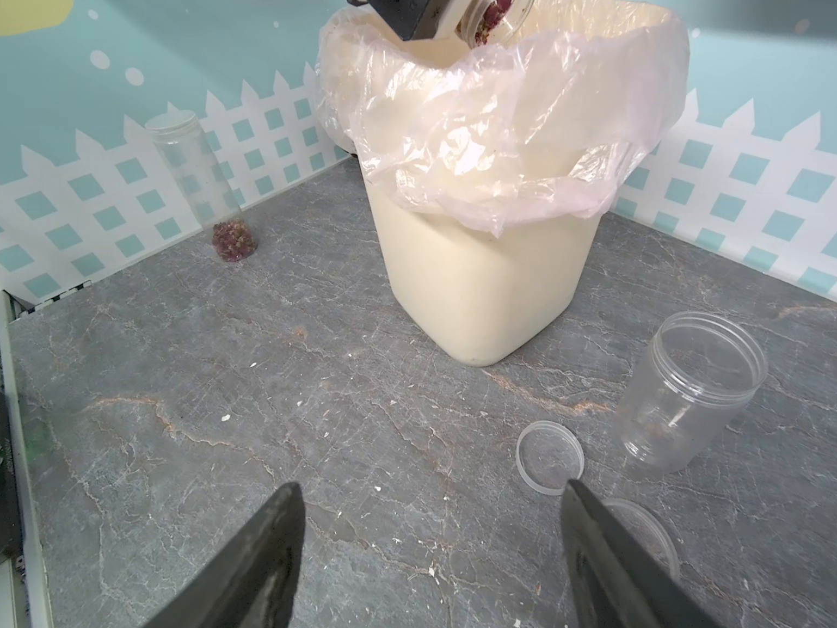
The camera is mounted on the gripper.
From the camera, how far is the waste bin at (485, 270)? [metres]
I'd say 0.279 metres.
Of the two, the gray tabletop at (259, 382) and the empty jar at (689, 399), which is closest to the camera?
That's the empty jar.
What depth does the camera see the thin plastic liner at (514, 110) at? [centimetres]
Estimated at 17.4 centimetres.
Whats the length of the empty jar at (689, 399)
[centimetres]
Roughly 13.0 centimetres.
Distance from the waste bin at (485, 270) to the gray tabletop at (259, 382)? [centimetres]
The distance is about 27.3 centimetres.
